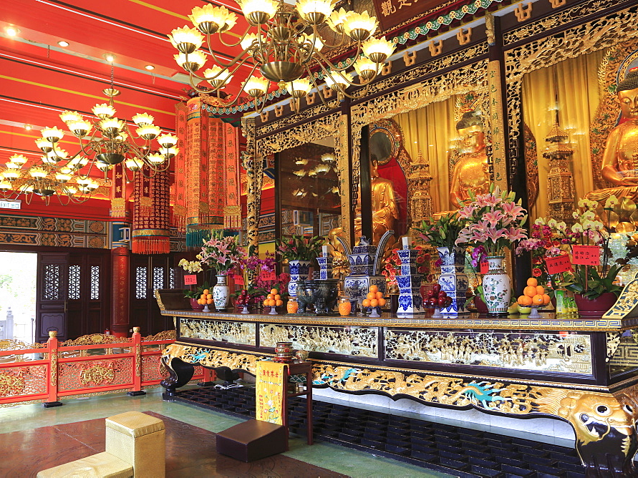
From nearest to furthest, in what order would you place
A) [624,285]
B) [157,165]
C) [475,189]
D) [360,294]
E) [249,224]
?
1. [624,285]
2. [360,294]
3. [475,189]
4. [249,224]
5. [157,165]

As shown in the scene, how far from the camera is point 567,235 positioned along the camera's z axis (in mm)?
3212

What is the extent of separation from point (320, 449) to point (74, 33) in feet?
15.6

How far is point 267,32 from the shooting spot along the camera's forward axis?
3049 millimetres

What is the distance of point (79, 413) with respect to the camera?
4.92m

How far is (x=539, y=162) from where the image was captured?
461cm

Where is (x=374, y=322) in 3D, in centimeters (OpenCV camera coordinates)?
(38, 56, 349)

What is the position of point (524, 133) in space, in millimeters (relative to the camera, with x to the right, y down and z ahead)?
(1713, -881, 4320)

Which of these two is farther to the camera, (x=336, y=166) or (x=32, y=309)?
(x=32, y=309)

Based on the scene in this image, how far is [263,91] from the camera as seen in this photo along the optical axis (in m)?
3.65

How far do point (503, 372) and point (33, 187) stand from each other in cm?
796

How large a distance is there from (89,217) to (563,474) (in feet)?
37.0

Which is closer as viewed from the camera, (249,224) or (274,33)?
(274,33)

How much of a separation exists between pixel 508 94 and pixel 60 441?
435cm

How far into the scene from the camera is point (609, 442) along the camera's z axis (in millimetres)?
2383

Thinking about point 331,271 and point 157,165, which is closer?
point 331,271

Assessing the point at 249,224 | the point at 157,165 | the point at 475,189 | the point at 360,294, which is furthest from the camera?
the point at 157,165

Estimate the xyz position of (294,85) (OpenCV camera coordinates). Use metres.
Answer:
(-0.17, -1.09, 3.66)

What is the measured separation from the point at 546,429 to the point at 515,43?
9.55 feet

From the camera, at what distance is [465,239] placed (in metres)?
3.24

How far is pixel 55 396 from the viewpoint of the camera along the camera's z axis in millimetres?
5335

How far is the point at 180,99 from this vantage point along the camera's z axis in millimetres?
7403

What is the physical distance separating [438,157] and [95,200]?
901 centimetres
